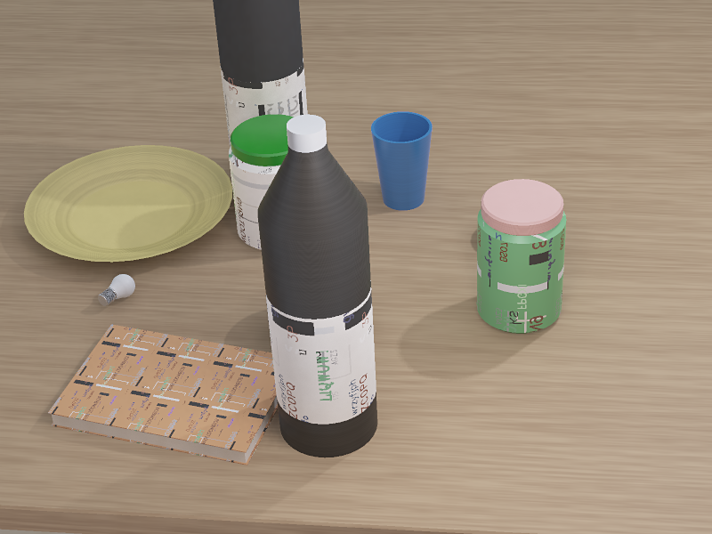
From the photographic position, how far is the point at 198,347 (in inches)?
52.08

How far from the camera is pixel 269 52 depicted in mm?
1426

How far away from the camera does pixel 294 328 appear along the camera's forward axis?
1139 millimetres

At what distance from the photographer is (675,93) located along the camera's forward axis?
66.68 inches

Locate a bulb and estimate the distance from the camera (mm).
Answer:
[117, 289], 1399 mm

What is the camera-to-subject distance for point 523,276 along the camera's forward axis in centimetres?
129.4

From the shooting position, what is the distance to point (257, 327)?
1368 mm

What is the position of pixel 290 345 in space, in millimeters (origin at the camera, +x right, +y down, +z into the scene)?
(-54, 65, 1153)

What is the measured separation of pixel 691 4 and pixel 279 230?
999 mm

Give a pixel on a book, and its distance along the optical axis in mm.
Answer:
[172,394], 1271 mm

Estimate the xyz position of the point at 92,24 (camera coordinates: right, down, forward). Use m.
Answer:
(-0.362, -0.332, 1.914)

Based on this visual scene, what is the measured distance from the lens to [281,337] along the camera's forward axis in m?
1.156

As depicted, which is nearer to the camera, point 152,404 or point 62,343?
point 152,404

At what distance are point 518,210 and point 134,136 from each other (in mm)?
578

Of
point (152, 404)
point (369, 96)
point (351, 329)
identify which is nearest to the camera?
point (351, 329)

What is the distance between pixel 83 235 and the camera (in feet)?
4.928

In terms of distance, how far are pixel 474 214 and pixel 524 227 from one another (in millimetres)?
244

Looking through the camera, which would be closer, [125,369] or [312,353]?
[312,353]

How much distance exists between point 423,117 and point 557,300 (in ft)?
0.919
